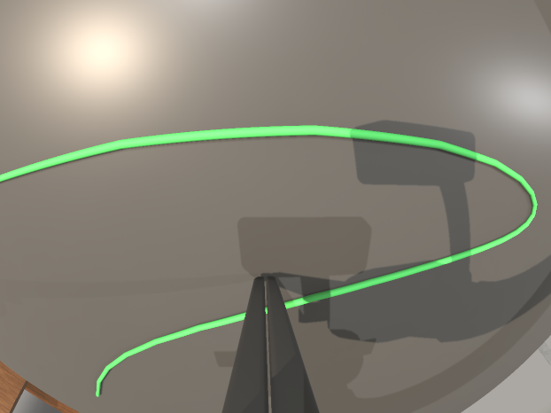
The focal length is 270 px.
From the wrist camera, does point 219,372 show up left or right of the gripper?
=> left
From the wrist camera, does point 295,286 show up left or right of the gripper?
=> right
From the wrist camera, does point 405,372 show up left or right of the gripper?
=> right
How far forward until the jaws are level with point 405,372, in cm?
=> about 1.4 cm
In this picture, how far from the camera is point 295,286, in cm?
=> about 14.0 cm
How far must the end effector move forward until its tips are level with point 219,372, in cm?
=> about 0.9 cm
